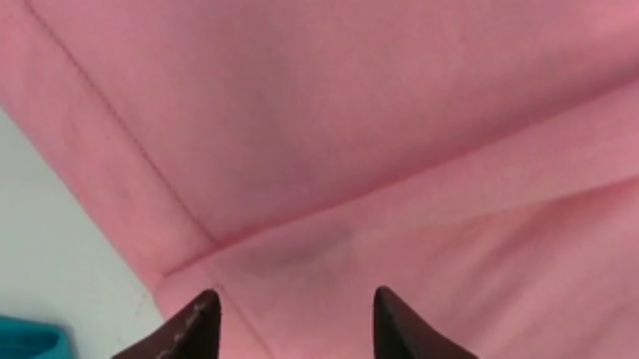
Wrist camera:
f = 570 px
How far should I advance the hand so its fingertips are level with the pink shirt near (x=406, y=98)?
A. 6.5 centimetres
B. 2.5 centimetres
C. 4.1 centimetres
C
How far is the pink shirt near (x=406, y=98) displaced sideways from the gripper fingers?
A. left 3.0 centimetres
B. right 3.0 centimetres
B
